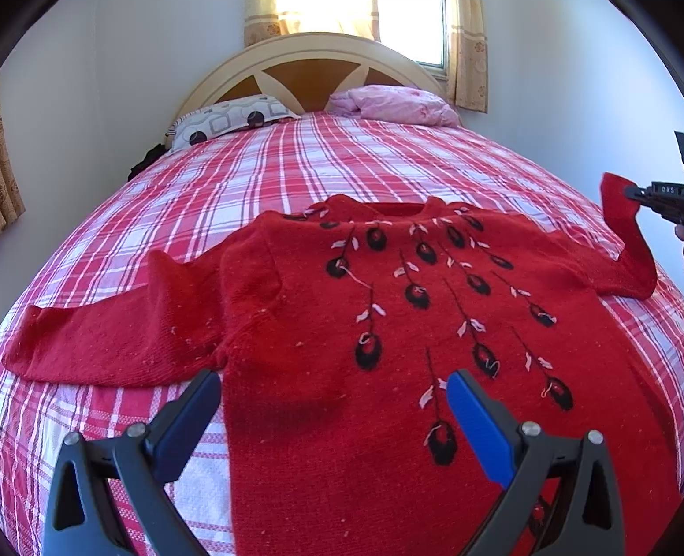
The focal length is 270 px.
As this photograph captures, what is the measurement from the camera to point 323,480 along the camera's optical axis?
11.3 centimetres

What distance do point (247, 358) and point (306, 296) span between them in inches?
3.16

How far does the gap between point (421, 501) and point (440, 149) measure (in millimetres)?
775

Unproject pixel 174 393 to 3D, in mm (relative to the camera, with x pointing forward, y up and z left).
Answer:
(155, -82, 122)

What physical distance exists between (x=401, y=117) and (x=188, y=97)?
1280 millimetres

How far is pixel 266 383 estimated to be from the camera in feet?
0.482

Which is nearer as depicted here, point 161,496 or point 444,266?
point 161,496

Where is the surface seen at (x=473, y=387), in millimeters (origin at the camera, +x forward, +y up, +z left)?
(90, -42, -52)

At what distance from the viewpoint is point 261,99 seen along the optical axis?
1.047 metres

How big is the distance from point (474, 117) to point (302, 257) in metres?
1.960

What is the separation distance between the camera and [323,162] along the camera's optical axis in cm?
54.2

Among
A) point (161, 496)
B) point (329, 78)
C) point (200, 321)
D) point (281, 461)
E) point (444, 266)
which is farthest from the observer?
point (329, 78)

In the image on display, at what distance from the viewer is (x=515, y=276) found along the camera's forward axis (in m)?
0.239

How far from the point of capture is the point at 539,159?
1.477m

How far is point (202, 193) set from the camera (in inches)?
17.26

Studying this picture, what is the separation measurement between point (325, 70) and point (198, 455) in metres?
1.751

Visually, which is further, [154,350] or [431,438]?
[154,350]

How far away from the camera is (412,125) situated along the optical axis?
1.065 meters

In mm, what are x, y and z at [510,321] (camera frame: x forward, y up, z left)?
(193, -34, -143)

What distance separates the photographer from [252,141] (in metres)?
0.802

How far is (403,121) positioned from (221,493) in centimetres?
130.5

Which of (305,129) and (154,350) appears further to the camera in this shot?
(305,129)

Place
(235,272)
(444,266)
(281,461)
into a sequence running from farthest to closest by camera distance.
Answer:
(444,266), (235,272), (281,461)
